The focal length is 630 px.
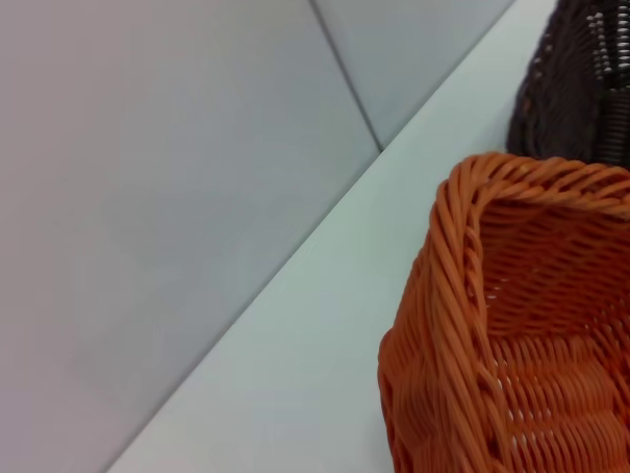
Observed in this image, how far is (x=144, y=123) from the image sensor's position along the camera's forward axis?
1.297 ft

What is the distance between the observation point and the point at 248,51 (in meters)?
0.428

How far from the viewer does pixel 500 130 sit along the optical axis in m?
0.573

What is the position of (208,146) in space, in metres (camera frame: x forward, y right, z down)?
(0.443, -0.074, -0.063)

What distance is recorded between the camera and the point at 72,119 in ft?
1.182

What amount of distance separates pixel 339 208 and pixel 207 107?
0.653 ft

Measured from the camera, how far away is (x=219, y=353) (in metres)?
0.556

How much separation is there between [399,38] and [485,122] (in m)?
0.114

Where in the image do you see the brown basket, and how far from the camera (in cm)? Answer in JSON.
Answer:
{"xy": [580, 84], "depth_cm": 49.1}

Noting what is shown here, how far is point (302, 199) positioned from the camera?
55.5cm

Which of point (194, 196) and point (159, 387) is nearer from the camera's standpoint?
point (194, 196)

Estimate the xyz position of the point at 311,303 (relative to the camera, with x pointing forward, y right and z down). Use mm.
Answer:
(546, -3, 58)

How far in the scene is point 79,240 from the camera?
40.2cm

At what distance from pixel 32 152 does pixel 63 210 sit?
44 millimetres

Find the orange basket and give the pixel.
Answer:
(528, 345)

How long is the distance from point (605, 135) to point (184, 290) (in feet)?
1.149

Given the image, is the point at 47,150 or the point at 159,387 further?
the point at 159,387

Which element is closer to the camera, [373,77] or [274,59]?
[274,59]

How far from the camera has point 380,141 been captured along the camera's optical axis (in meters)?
0.598
